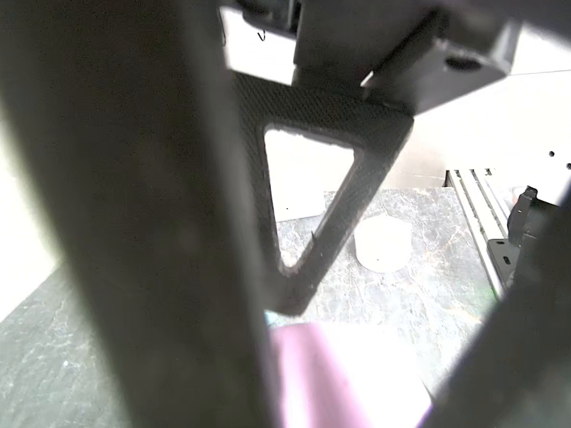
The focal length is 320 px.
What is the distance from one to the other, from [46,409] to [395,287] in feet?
1.425

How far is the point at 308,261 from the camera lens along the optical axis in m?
0.109

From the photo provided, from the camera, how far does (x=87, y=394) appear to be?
41.0cm

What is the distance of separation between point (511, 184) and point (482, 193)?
2.44 inches

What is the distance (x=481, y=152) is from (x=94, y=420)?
0.728 meters

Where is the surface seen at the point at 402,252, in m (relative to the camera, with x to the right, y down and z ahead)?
(0.172, 0.052, 0.455)

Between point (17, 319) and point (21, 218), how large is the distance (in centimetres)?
16.8

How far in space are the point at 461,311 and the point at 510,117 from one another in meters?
0.405

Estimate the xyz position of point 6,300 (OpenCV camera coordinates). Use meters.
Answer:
(-0.445, 0.130, 0.586)

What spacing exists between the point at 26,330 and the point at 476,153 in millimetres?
814

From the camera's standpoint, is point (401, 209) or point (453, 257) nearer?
point (453, 257)

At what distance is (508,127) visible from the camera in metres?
0.583

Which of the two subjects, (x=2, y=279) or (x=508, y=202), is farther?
(x=2, y=279)

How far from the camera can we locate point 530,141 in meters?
0.589

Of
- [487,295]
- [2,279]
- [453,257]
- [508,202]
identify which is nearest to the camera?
[487,295]

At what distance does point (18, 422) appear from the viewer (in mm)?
400

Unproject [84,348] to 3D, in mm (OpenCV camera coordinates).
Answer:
(-259, 164, 464)

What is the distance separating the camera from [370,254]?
46.2cm

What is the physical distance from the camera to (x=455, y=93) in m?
0.073

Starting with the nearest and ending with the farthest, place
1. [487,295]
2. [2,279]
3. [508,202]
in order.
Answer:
[487,295] < [508,202] < [2,279]

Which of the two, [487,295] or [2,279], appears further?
[2,279]

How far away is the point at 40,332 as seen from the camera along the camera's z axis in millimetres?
504

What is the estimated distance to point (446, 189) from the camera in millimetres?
594
